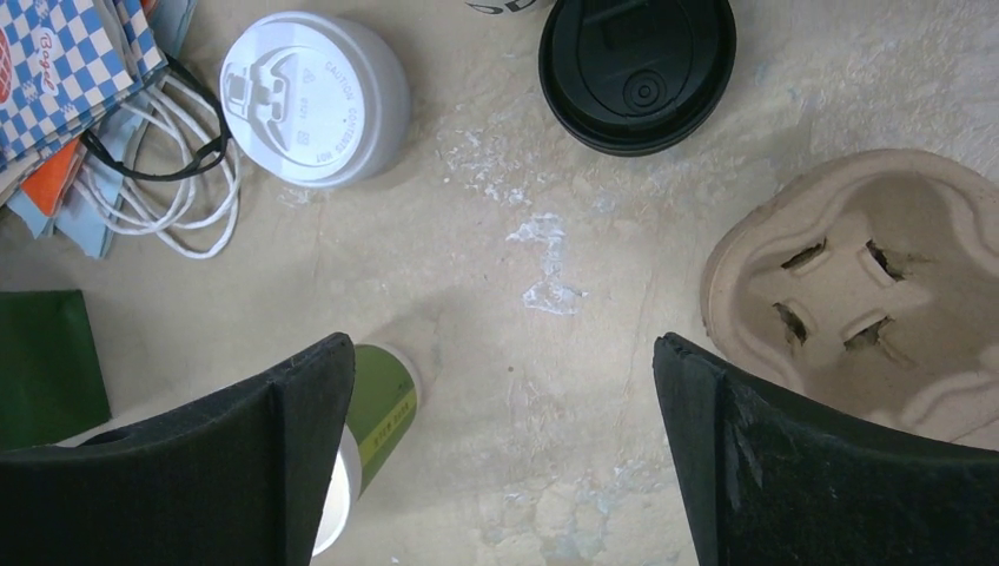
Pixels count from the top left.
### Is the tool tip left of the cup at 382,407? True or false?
false

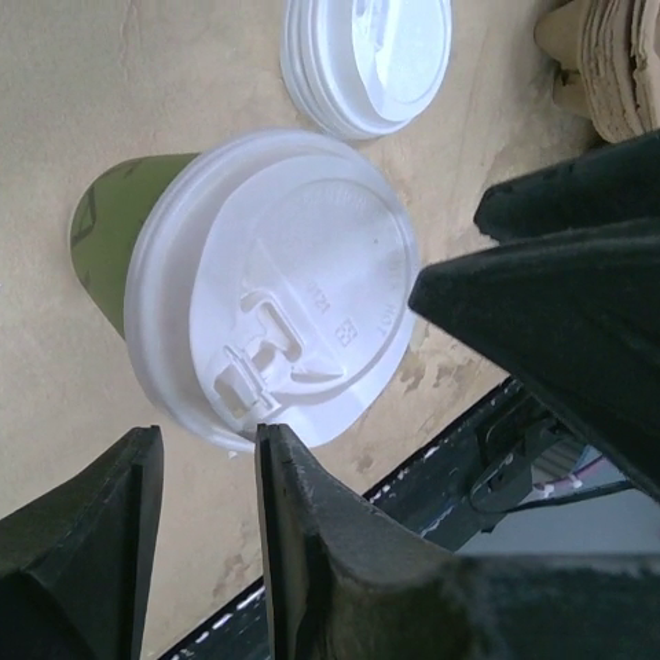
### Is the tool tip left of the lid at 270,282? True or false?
true

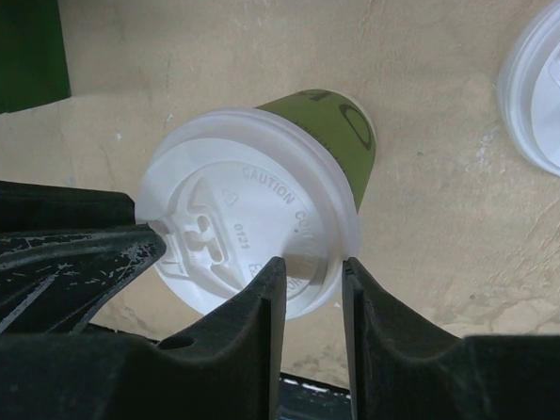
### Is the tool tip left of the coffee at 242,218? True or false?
false

